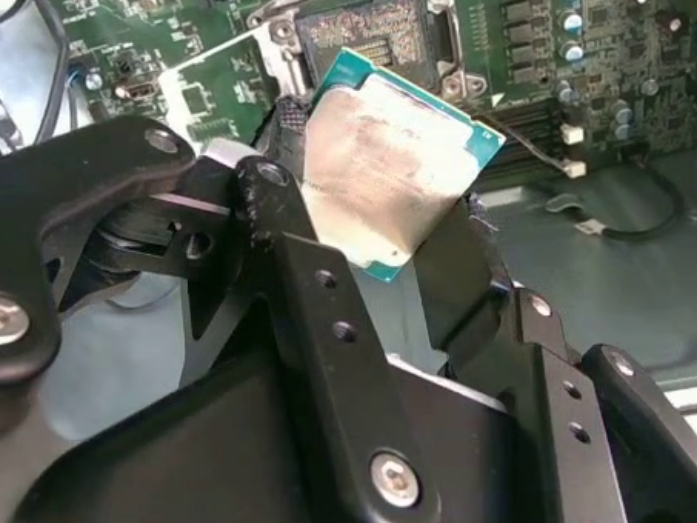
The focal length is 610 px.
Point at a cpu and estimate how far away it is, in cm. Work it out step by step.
Pixel: (386, 176)
Edge pixels: (305, 129), (445, 208)
Size in pixels = √((445 - 305)² + (208 - 129)²) = 161 px
True size ≈ 4.0 cm
Distance = focal length · true size / size in pixels = 610 · 4.0 / 161 = 15.2 cm
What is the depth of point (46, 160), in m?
0.085
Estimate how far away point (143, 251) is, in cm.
10.2
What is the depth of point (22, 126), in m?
0.330
